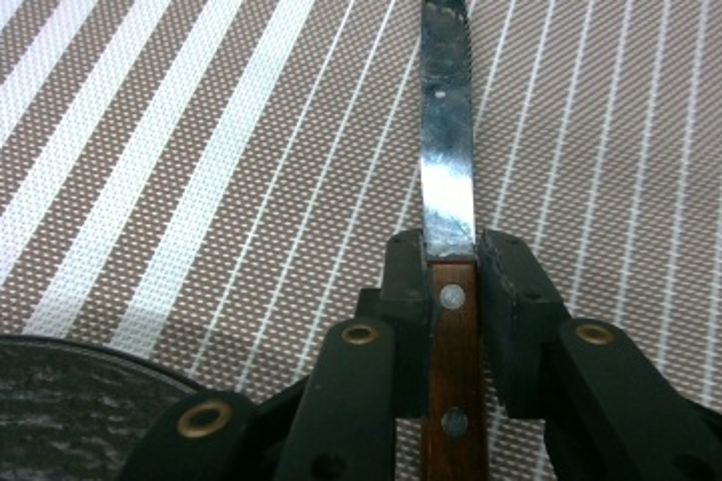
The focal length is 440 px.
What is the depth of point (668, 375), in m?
0.113
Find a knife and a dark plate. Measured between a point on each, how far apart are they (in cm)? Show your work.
Knife: pixel (448, 159), depth: about 10.0 cm
Dark plate: pixel (63, 399), depth: about 8.8 cm
Gap across the image: about 9.4 cm
Depth gap = 10.0 - 8.8 = 1.2 cm
Straight-line distance = sqrt(gap across the image^2 + depth gap^2) = sqrt(9.4^2 + 1.2^2) = 9.5 cm
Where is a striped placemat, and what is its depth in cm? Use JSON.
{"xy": [191, 151], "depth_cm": 12.8}
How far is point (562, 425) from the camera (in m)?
0.068
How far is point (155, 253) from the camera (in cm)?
11.8
